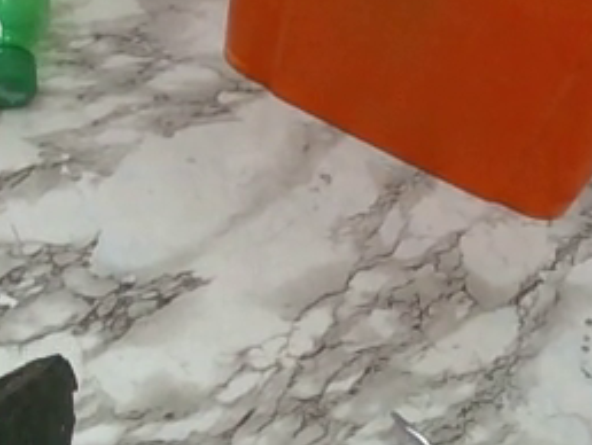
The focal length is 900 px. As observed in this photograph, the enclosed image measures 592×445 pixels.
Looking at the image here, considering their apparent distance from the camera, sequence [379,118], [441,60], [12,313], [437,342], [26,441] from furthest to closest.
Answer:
[379,118] → [441,60] → [437,342] → [12,313] → [26,441]

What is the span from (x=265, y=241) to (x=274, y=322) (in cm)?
5.1

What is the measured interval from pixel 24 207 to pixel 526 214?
279mm

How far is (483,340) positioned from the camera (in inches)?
17.97

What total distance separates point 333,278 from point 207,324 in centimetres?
7.4

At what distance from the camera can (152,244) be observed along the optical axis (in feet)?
1.48

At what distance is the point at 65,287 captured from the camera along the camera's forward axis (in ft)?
1.39

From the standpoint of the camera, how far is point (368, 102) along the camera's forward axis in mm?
520

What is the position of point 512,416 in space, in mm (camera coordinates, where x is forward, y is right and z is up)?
(427, 106, -94)

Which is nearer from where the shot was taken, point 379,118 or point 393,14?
point 393,14

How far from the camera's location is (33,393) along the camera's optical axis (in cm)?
13.5

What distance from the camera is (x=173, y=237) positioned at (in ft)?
1.50

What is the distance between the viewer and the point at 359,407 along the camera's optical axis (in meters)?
0.41

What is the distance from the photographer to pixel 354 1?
48.0 centimetres

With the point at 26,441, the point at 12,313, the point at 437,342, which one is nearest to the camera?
the point at 26,441

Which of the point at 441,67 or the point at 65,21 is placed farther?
the point at 65,21

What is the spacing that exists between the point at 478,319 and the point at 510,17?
0.508 ft

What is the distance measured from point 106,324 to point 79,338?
0.046 ft

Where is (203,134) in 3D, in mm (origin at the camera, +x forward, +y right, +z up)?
(511, -51, 49)

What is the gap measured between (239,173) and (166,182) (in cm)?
4.1

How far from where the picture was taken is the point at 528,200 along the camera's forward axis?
518 mm

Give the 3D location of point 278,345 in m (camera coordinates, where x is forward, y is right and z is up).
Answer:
(0.427, -0.008, -0.058)

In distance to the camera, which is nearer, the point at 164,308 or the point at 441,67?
the point at 164,308
